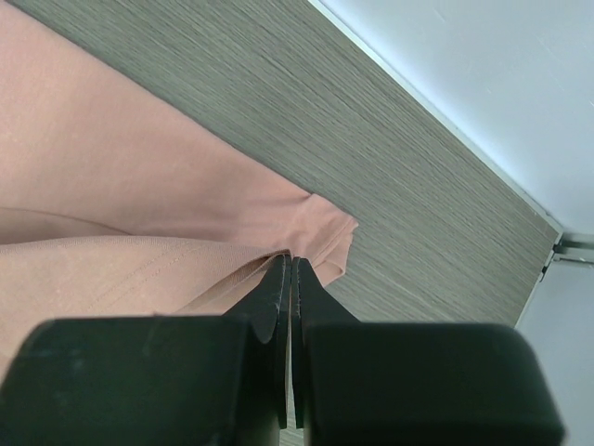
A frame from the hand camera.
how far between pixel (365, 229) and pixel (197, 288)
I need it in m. Somewhere around 0.147 m.
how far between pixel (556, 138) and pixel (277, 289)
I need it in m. Somewhere around 0.309 m.
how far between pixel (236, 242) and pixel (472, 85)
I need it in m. Somewhere around 0.230 m.
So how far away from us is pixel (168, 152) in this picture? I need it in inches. Its depth is about 9.9 in.
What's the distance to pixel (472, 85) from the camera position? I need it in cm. Close to 29.5 cm.
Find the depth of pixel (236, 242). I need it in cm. It's roughly 27.2 cm from the lens.
